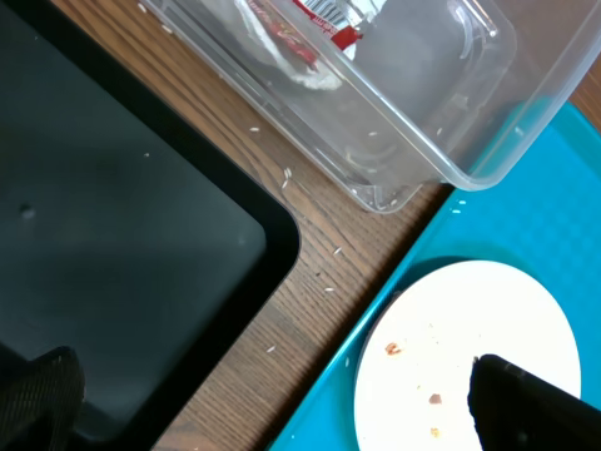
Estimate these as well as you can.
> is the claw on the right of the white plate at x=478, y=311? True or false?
false
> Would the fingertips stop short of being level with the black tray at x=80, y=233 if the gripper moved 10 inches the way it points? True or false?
false
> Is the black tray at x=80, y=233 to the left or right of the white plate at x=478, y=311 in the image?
left
